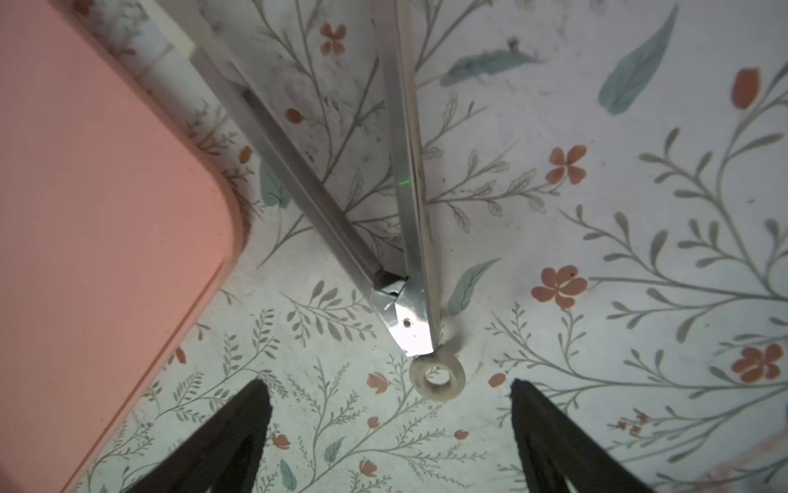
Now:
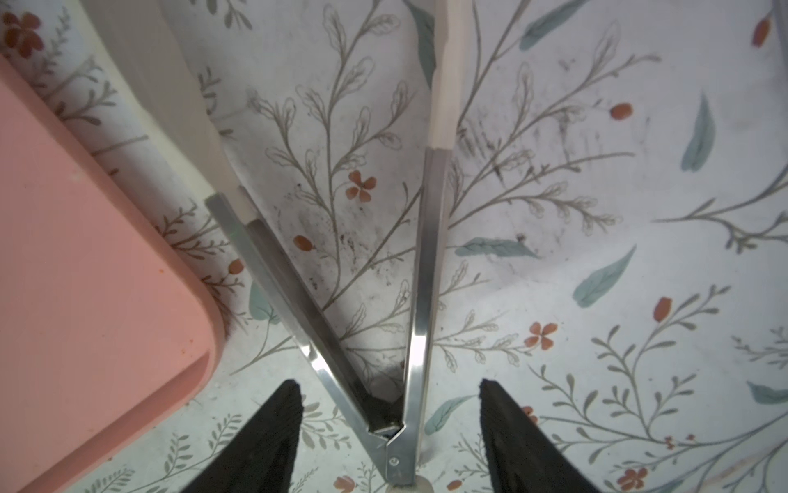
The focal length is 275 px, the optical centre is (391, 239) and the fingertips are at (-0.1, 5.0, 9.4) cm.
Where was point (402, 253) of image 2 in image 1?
[385, 100]
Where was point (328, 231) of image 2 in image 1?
[313, 97]
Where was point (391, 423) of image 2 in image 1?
[398, 280]
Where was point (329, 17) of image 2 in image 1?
out of view
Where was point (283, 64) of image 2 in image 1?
out of view
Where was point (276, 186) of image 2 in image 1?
[262, 65]
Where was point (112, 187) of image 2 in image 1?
[139, 89]
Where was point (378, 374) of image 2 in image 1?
[387, 246]
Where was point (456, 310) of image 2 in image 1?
[455, 155]
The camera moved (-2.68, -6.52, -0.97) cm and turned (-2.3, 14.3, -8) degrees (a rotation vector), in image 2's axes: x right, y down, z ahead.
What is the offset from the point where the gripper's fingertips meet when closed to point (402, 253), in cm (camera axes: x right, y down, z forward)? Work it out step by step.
Match in image 1: (385, 100)
Lens distortion: small
With the camera's turn undone = (385, 100) rotated by (2.3, -14.3, 8) degrees = (335, 77)
Disparity in y = 77 - 253 = -176 px
Pixels from centre = 77 - 239 = -162 px
Depth = (focal length * move down - pixels from centre * move ahead) / disparity = (275 * (-6.52) - (-162) * (-0.97)) / (-176) = (-1793 - 157.14) / (-176) = -1950.14 / (-176) = 11.1 cm
Right of the camera = (x - centre x) * depth / focal length = (402 - 391) * 11.1 / 275 = 0.4 cm
Down from the camera = (y - centre y) * depth / focal length = (253 - 239) * 11.1 / 275 = 0.6 cm
From the fingertips = (right, down, depth) - fingertips = (0.4, 0.6, 11.1) - (-0.1, 5.0, 9.4) = (0.5, -4.4, 1.7) cm
Between the fingers? no
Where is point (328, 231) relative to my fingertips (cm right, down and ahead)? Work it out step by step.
Match in image 1: (313, 97)
Lens distortion: small
With the camera's turn undone = (313, 97) rotated by (2.3, -14.3, 8) degrees = (254, 51)
Disparity in y = 51 - 231 = -180 px
Pixels from centre = 51 - 239 = -188 px
Depth = (focal length * move down - pixels from centre * move ahead) / disparity = (275 * (-6.52) - (-188) * (-0.97)) / (-180) = (-1793 - 182.36) / (-180) = -1975.36 / (-180) = 11.0 cm
Right of the camera = (x - centre x) * depth / focal length = (328 - 391) * 11.0 / 275 = -2.5 cm
Down from the camera = (y - centre y) * depth / focal length = (231 - 239) * 11.0 / 275 = -0.3 cm
From the fingertips = (right, down, depth) - fingertips = (-2.5, -0.3, 11.0) - (-0.1, 5.0, 9.4) = (-2.4, -5.3, 1.6) cm
Between the fingers? no
